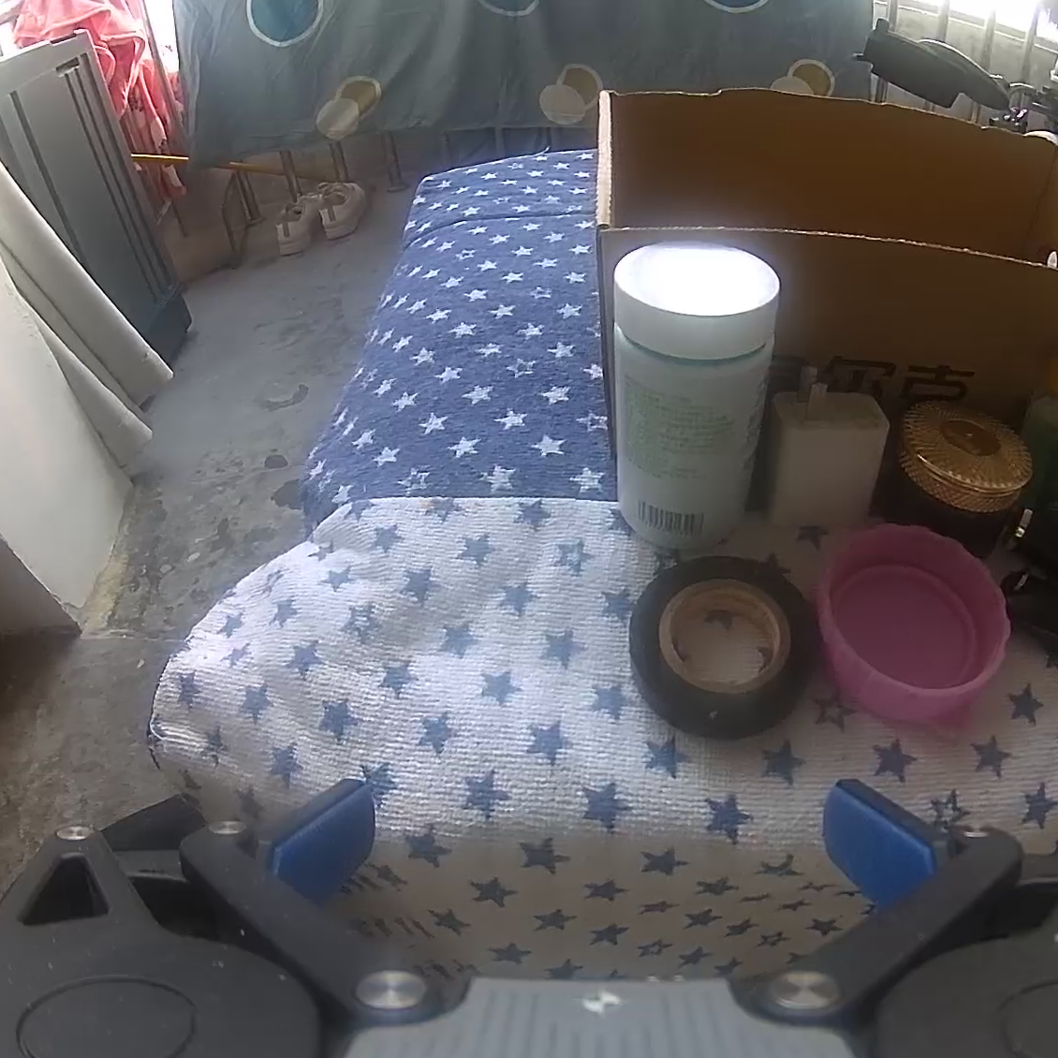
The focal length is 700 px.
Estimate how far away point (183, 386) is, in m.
1.240
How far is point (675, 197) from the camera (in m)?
0.404
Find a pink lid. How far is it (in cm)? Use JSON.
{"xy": [912, 616], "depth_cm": 26.9}
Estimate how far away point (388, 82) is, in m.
1.382
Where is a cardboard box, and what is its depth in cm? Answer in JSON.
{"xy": [922, 286], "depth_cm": 23.6}
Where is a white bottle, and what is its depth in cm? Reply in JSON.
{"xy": [694, 308], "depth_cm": 20.1}
